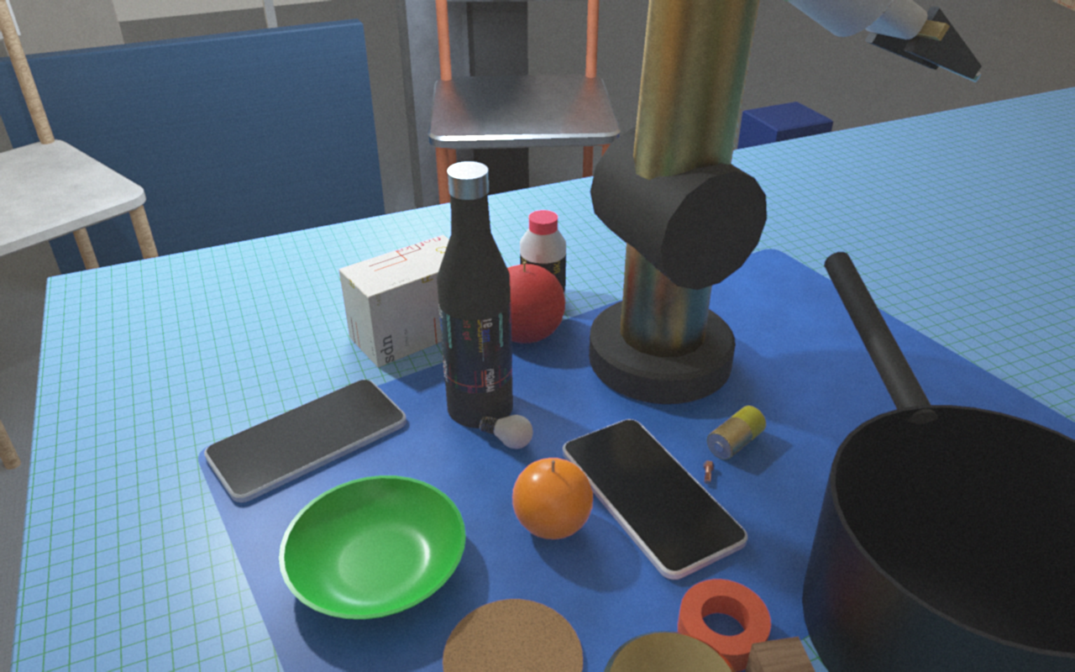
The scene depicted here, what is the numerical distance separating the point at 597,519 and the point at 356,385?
0.871 ft

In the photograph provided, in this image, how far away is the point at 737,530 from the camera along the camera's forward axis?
0.636 metres

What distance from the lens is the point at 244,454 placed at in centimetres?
70.4

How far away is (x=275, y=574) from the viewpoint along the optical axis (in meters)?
0.614

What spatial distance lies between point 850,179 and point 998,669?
0.836 meters

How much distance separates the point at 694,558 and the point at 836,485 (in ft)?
0.373

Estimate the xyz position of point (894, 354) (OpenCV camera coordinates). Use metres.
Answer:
(0.264, 0.013, 0.624)

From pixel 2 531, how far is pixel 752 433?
4.786ft

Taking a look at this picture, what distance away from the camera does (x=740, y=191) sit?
2.202 feet

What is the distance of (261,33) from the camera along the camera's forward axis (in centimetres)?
204.4

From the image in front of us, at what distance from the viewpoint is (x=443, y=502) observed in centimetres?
64.1

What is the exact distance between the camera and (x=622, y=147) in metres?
0.720

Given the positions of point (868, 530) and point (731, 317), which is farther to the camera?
point (731, 317)

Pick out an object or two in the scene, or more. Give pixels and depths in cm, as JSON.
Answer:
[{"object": "bulb", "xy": [509, 430], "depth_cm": 70.5}]

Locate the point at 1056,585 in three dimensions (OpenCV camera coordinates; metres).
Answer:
(0.369, 0.177, 0.599)

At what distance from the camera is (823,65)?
3.732m

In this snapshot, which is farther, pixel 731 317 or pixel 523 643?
pixel 731 317

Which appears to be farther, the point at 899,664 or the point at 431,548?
the point at 431,548
